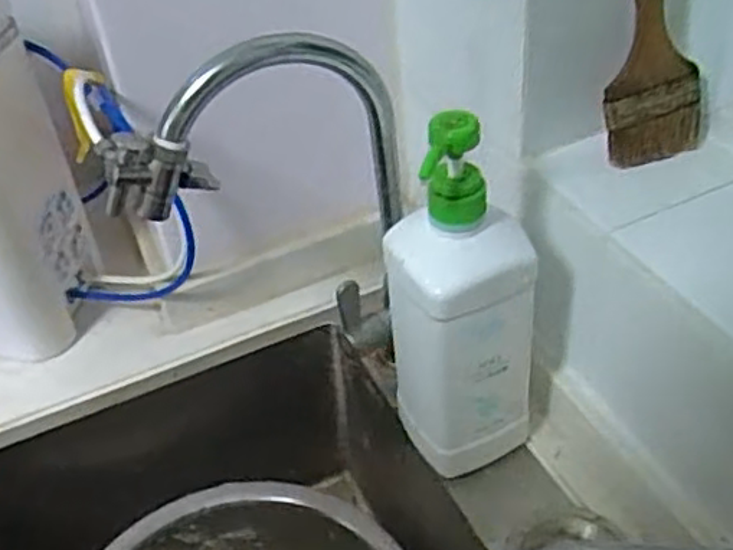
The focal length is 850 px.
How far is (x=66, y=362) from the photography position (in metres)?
0.747

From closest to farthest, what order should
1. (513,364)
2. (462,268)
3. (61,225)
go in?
(462,268) < (513,364) < (61,225)

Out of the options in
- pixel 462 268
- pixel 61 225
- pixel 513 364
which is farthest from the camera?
pixel 61 225

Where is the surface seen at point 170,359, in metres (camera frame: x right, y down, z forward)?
(-0.172, 0.074, 0.745)

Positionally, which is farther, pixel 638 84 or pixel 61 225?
pixel 61 225

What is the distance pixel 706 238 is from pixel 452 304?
158 mm

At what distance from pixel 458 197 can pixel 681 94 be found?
173 mm

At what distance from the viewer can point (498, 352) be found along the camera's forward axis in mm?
550

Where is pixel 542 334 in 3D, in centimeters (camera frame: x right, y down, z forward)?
(13.0, 4.4, 63.1)

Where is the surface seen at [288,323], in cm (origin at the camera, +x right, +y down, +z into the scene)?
(-6.9, 4.3, 75.7)

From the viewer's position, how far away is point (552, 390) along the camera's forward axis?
2.034ft

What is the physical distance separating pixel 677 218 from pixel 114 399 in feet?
1.607

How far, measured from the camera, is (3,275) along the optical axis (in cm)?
69.3

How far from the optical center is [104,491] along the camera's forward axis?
772 millimetres

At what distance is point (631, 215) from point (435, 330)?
5.64 inches

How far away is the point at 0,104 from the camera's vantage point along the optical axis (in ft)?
2.210

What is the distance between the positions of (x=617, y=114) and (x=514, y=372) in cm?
18.1

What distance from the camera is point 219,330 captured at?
757 mm

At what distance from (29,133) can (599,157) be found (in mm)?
459

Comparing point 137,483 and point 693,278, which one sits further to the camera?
point 137,483

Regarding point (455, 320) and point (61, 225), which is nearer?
point (455, 320)

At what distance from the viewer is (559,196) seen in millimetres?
548

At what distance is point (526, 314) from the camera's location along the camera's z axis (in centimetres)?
54.2
